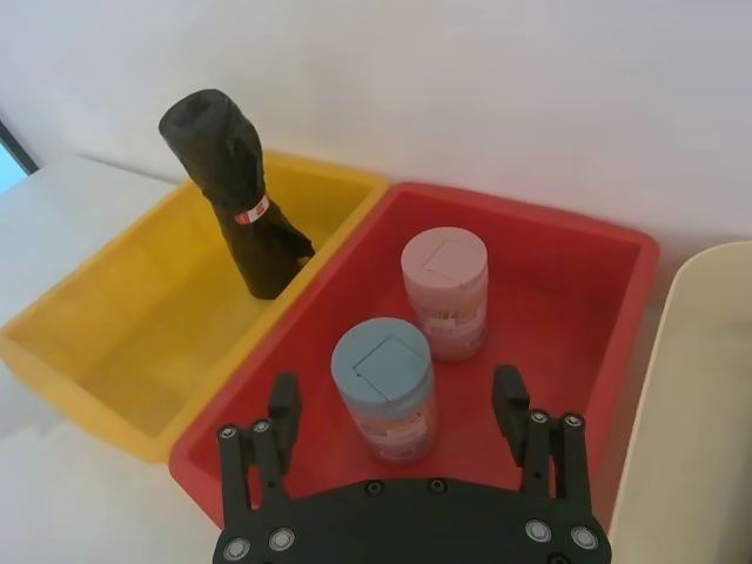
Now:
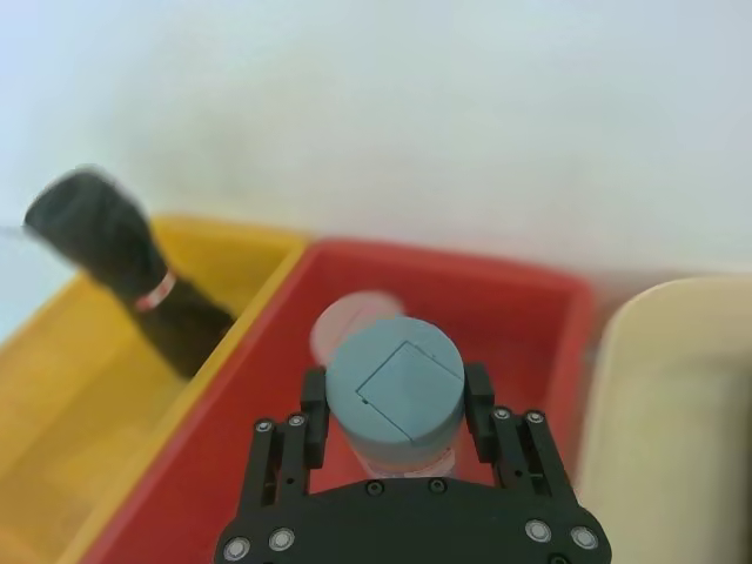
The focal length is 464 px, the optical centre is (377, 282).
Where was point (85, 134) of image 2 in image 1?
[187, 64]
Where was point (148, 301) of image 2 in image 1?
[247, 216]
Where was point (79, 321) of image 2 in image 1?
[169, 235]
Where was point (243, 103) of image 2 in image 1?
[354, 43]
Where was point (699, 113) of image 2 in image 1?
out of view
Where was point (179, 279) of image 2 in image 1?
[271, 203]
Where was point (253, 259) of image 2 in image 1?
[333, 194]
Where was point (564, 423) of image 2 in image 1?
[629, 348]
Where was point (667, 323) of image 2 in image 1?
[728, 281]
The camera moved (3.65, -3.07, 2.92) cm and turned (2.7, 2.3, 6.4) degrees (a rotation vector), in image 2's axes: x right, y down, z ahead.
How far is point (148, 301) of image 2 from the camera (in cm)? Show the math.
Same point in image 1: (247, 216)
Lens distortion: small
Without the rotation = (247, 216) rotated by (-2.7, -2.3, -6.4) degrees = (222, 253)
Parallax in x = 222 - 148 = 74 px
Pixels from centre = 222 - 377 = -155 px
Depth = (focal length * move right - pixels from centre * move ahead) / parallax = (464 * 3.65 - (-155) * 2.92) / 74 = (1693.6 - (-452.6)) / 74 = 2146.2 / 74 = 29.0 cm
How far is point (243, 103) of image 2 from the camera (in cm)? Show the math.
Same point in image 1: (354, 43)
Lens distortion: small
Without the rotation = (354, 43) rotated by (-2.7, -2.3, -6.4) degrees = (311, 74)
Parallax in x = 311 - 243 = 68 px
Pixels from centre = 311 - 377 = -66 px
Depth = (focal length * move right - pixels from centre * move ahead) / parallax = (464 * 3.65 - (-66) * 2.92) / 68 = (1693.6 - (-192.72)) / 68 = 1886.32 / 68 = 27.7 cm
